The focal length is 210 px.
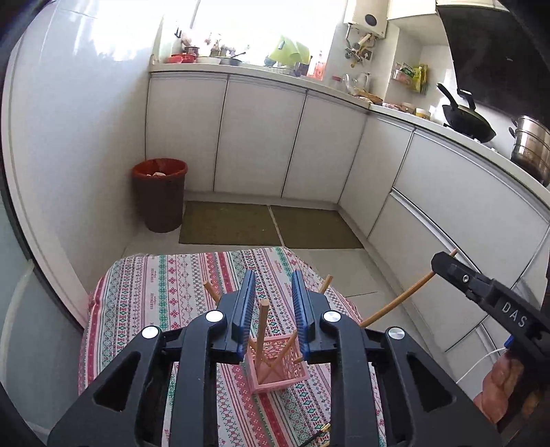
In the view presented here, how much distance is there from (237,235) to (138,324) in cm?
73.9

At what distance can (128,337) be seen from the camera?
0.28 m

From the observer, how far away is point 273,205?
52.29 inches

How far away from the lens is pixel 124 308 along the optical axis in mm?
332

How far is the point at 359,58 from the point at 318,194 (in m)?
1.21

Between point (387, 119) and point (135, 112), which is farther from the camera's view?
point (387, 119)

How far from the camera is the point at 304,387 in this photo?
0.29m

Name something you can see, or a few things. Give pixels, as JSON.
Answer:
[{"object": "upright stick", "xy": [263, 327]}]

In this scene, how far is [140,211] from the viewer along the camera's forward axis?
3.028ft

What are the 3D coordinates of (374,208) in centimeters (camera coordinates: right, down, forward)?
(52.9, -8.3, 103.6)

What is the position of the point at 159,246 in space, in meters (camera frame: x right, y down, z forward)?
(-0.517, 0.096, 0.849)

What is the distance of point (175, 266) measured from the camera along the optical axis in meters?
0.46

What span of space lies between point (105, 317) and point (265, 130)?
1024mm

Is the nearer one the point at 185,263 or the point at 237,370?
the point at 237,370

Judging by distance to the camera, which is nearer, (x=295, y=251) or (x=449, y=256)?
(x=449, y=256)

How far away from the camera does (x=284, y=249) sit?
1.934ft

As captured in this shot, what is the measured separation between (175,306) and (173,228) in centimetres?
66.7

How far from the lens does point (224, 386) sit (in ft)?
0.89
